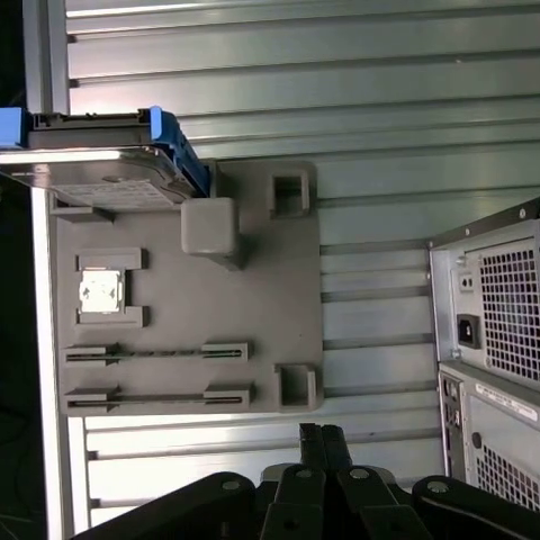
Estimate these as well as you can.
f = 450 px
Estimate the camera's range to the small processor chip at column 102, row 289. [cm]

35.5 cm

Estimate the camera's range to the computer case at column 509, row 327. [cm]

27.5 cm

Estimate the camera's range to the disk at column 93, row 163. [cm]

23.4 cm

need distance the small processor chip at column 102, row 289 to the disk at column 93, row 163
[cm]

14.7 cm

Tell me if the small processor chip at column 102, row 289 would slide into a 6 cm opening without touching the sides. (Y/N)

Y

